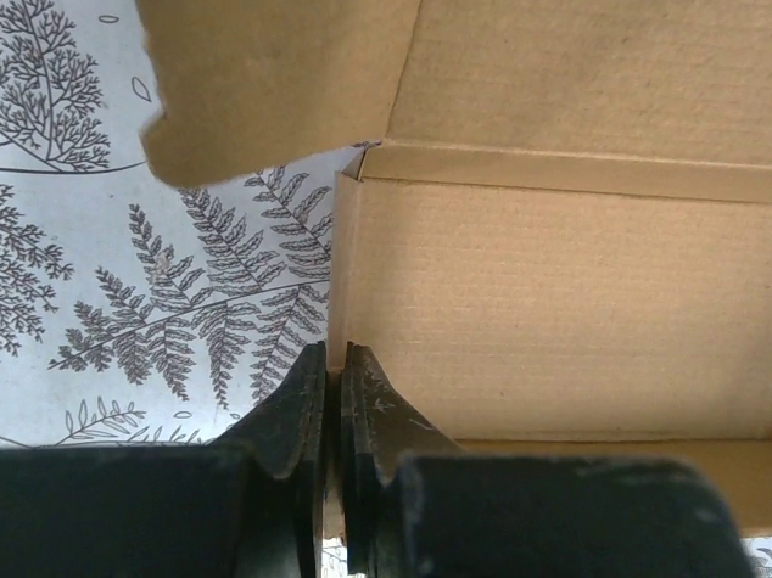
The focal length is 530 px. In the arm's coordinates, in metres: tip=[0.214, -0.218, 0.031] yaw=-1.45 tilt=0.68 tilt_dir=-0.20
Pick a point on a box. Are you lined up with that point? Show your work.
Box: at (599, 236)
Where the gripper would land if it went straight down: (326, 334)
Error right in the image ≈ 0.088 m
Error up in the image ≈ 0.031 m
Image right, in the arm's axes = (cos(yaw), sin(yaw)) = (cos(-1.45), sin(-1.45)) = (0.121, -0.993)
Image up, in the arm's axes = (-sin(yaw), cos(yaw)) = (0.993, 0.121)
Move = error right × image right + error up × image up = 0.088 × (0.121, -0.993) + 0.031 × (0.993, 0.121) = (0.041, -0.084) m
Goal = tip + move = (0.214, -0.218) + (0.041, -0.084) = (0.255, -0.302) m
Length of the move = √(0.041² + (-0.084)²) = 0.093 m
Lined up (within 0.02 m)? 0.093 ≥ 0.02, so no
